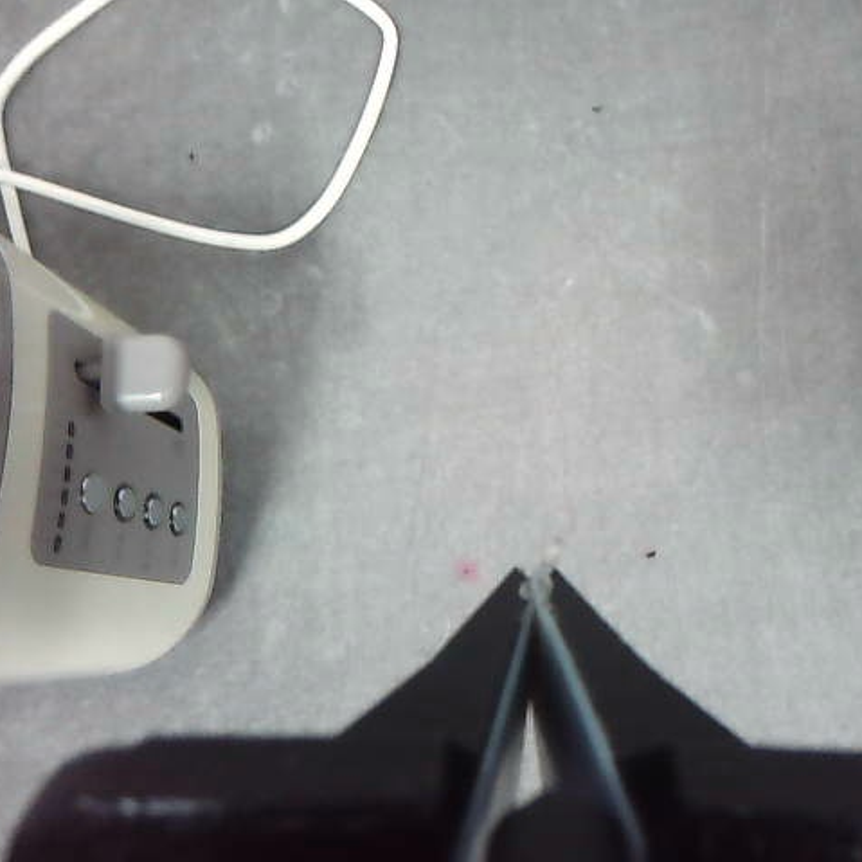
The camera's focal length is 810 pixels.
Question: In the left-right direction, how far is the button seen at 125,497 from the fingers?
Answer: 15.3 cm left or so.

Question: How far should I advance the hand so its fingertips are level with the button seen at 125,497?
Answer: Estimated 15.1 cm.

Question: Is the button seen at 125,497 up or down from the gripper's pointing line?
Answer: Shift down.

